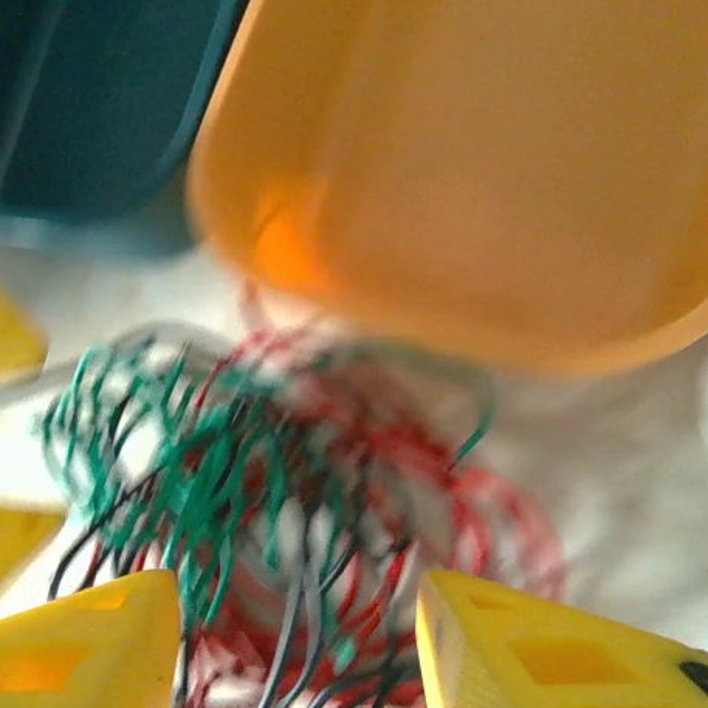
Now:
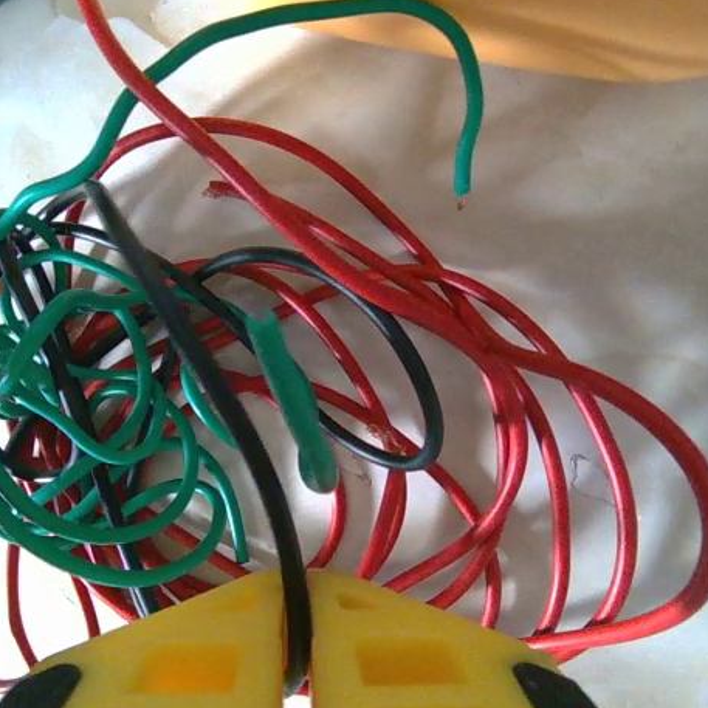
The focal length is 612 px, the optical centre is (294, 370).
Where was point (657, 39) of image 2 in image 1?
[548, 317]
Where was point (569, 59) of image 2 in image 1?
[502, 322]
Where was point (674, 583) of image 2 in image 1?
hidden
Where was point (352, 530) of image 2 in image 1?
[363, 595]
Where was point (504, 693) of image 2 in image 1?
on the gripper
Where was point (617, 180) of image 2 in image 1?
[530, 389]
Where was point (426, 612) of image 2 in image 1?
on the gripper
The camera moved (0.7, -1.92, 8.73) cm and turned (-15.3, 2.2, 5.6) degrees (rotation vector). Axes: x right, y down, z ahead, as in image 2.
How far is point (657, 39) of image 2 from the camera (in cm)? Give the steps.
Same point in image 1: (548, 317)
Lens distortion: small
Corrected for the turn = (548, 317) rotated by (15.3, -2.2, -5.6) degrees = (522, 121)
Disparity in x = 522 − 657 = -135 px
Pixels from centre = 522 − 294 = 228 px
Depth = (focal length × move right − pixels from centre × move ahead) / disparity = (612 × 0.7 − 228 × 8.73) / (-135) = (428.4 − 1990.44) / (-135) = -1562.04 / (-135) = 11.6 cm
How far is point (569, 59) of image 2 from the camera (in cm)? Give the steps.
Same point in image 1: (502, 322)
Lens distortion: small
Corrected for the turn = (502, 322) rotated by (15.3, -2.2, -5.6) degrees = (474, 131)
Disparity in x = 474 − 569 = -95 px
Pixels from centre = 474 − 294 = 180 px
Depth = (focal length × move right − pixels from centre × move ahead) / disparity = (612 × 0.7 − 180 × 8.73) / (-95) = (428.4 − 1571.4) / (-95) = -1143 / (-95) = 12.0 cm
